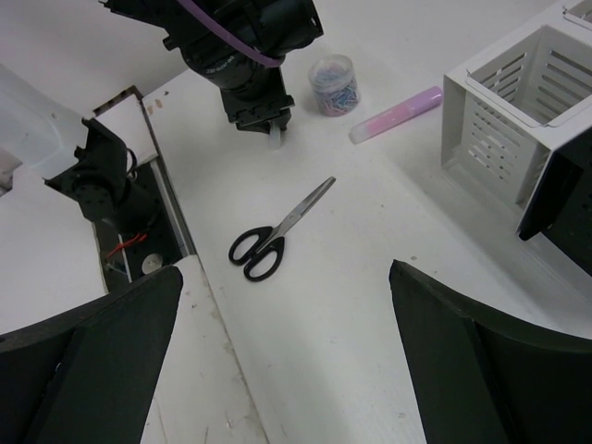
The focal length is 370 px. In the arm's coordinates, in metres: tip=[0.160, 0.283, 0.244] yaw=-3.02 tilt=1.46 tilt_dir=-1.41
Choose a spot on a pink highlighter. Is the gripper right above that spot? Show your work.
Pink highlighter: pixel (428, 99)
Spot straight below the gripper: (367, 375)
Offset right in the picture ≈ 0.111 m
Offset up in the picture ≈ 0.297 m
Picture right, in the arm's axes = (cos(yaw), sin(yaw)) = (cos(-3.02), sin(-3.02)) = (-0.993, -0.121)
Picture up, in the arm's axes = (-sin(yaw), cos(yaw)) = (0.121, -0.993)
Move = offset right × picture right + offset up × picture up = 0.111 × (-0.993, -0.121) + 0.297 × (0.121, -0.993) = (-0.074, -0.308) m
Target = tip + move = (0.160, 0.283) + (-0.074, -0.308) = (0.086, -0.025) m
Distance to move = √((-0.074)² + (-0.308)²) = 0.317 m
Lined up (within 0.02 m)? 0.317 ≥ 0.02, so no
